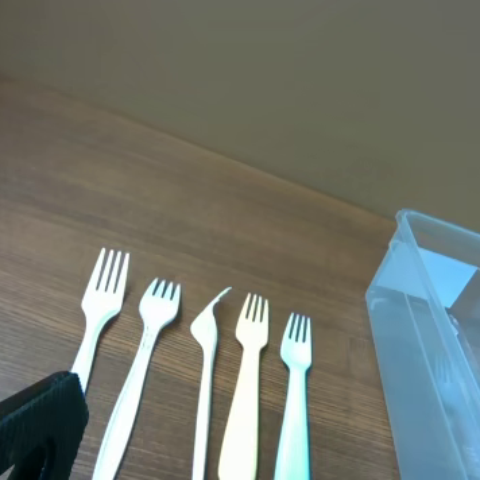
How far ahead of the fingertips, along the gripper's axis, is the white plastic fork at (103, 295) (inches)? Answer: 7.9 inches
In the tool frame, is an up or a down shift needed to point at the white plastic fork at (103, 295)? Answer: Down
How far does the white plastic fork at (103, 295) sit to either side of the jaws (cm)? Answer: Left 14.2 centimetres
